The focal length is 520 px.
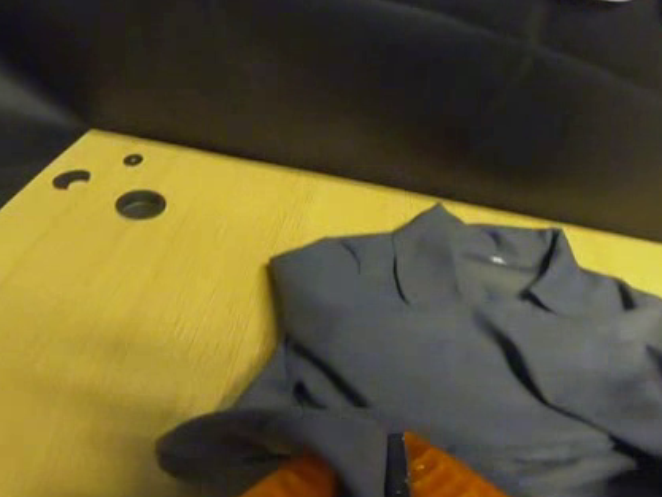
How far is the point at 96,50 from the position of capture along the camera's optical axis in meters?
0.46

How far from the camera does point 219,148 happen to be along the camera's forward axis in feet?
1.89

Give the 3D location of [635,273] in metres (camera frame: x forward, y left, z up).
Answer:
(0.539, -0.369, -0.041)

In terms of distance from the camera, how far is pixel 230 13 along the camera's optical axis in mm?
415

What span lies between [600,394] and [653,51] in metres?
0.36

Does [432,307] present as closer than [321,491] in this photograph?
No

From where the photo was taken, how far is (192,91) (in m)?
0.50

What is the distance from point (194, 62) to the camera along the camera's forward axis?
0.47 m

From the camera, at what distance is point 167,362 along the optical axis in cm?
34.6

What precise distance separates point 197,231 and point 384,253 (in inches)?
7.37

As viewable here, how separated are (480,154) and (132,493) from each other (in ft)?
1.57

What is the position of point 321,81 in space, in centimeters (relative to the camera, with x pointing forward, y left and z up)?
(47.2, 1.2, 18.4)

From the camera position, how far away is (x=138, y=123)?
555mm

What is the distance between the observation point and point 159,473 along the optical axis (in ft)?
0.90

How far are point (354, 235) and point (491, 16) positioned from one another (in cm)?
27.3

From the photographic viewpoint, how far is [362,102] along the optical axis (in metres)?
0.49

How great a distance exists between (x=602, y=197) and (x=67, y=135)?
67.8cm

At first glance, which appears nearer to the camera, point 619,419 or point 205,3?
point 619,419

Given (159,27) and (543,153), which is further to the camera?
(543,153)

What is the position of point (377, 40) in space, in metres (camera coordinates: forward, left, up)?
(0.423, -0.039, 0.213)

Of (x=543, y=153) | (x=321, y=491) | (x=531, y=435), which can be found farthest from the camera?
(x=543, y=153)

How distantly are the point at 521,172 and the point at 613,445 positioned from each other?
0.35 metres

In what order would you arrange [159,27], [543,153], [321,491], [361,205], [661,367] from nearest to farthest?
[321,491], [661,367], [159,27], [543,153], [361,205]
